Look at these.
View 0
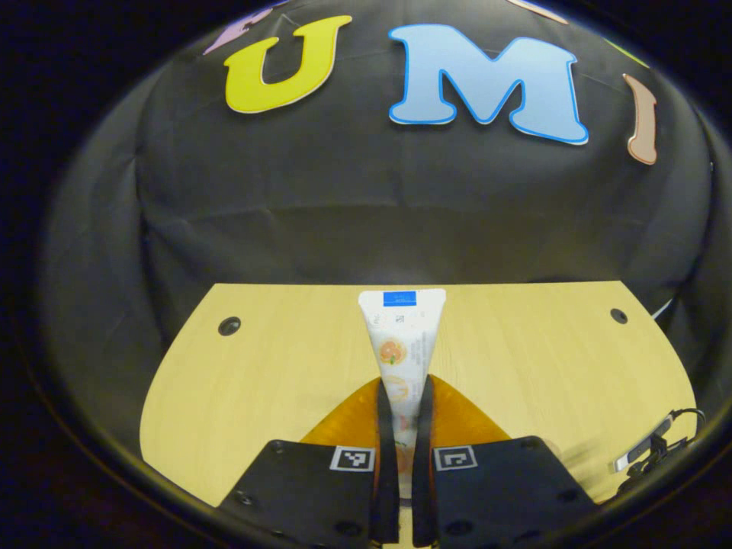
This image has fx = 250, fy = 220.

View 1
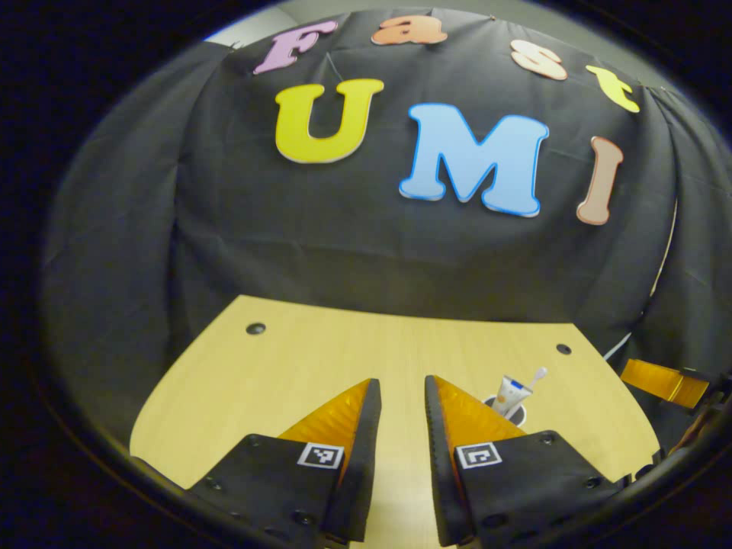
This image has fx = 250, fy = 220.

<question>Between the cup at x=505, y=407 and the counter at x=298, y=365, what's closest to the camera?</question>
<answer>The cup</answer>
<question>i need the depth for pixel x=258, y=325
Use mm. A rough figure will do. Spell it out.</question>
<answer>Six hundred eighty-two millimetres</answer>
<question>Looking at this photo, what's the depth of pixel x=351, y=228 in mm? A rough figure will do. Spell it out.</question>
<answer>Six hundred seventy-four millimetres</answer>
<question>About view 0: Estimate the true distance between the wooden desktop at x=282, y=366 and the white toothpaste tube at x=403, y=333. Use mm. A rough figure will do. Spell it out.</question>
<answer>Three hundred sixty-three millimetres</answer>
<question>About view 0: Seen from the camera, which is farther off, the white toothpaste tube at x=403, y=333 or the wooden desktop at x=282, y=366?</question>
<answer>The wooden desktop</answer>
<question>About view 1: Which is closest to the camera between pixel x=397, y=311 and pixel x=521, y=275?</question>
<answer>Pixel x=521, y=275</answer>
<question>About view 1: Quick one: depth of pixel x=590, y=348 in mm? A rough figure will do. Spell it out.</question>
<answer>Five hundred thirty-one millimetres</answer>
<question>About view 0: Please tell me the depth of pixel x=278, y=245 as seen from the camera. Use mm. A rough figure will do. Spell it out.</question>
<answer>Five hundred ninety-three millimetres</answer>
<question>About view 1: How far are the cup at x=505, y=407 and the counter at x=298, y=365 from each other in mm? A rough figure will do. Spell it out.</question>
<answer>Four hundred sixty-nine millimetres</answer>
